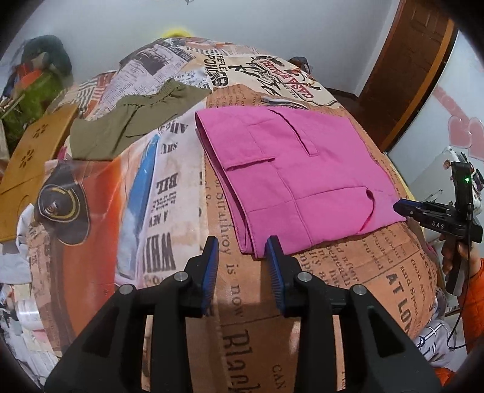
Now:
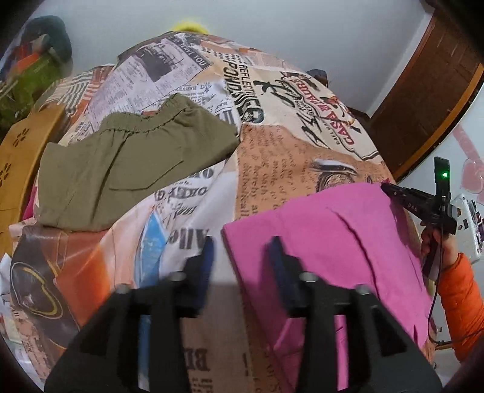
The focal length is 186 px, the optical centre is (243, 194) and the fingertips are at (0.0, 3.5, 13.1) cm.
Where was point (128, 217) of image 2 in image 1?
[139, 141]
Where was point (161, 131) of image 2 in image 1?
[161, 102]
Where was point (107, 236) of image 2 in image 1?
[124, 153]
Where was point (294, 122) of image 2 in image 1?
[255, 84]
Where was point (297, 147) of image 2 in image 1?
[252, 94]
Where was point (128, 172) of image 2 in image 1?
[139, 126]
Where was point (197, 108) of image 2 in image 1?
[186, 86]
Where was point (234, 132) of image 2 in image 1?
[208, 91]
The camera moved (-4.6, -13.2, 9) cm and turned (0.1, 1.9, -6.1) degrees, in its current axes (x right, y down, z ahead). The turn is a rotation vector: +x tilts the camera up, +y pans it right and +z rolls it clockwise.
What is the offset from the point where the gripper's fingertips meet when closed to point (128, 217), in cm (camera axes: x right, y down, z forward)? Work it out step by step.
Match in image 1: (139, 141)
Lens distortion: too large to triangulate
Depth by eye ≈ 17.5 cm
Right of the camera ≈ -12.5 cm
Down from the camera ≈ 2.5 cm
From the fingertips = (right, down, depth) - fingertips = (-12.5, 2.5, 17.5) - (0.0, 3.5, 13.1) = (-12.5, -1.0, 4.4) cm
Between the fingers? no
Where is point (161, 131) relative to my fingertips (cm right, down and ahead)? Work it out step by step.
Match in image 1: (161, 102)
Lens distortion: too large to triangulate
Depth by eye ≈ 27.4 cm
Right of the camera ≈ -13.5 cm
Down from the camera ≈ -10.5 cm
From the fingertips = (right, down, depth) - fingertips = (-13.5, -10.5, 27.4) - (0.0, 3.5, 13.1) = (-13.5, -14.0, 14.3) cm
Between the fingers? no
